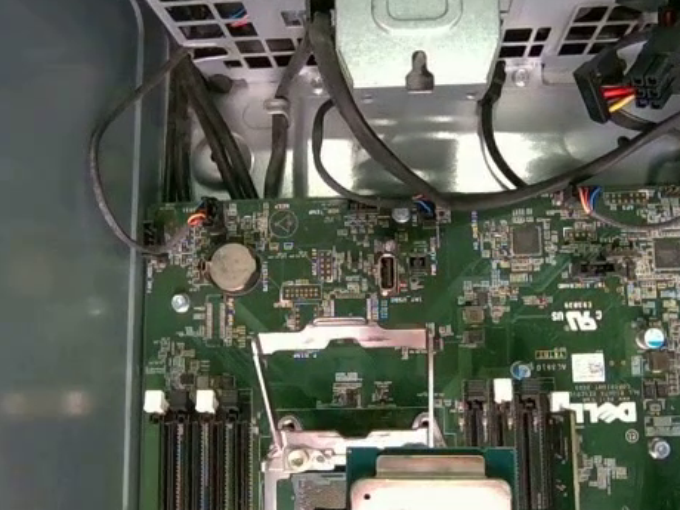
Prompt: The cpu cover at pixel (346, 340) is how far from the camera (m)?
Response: around 0.242 m

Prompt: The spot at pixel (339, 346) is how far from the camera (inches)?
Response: around 9.5 in

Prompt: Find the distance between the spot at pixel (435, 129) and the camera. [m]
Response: around 0.267 m

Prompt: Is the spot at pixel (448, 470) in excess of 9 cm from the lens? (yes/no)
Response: yes

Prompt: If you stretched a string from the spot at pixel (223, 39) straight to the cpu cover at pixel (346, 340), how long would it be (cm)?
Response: around 13.4 cm

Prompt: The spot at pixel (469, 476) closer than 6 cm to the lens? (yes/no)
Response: no

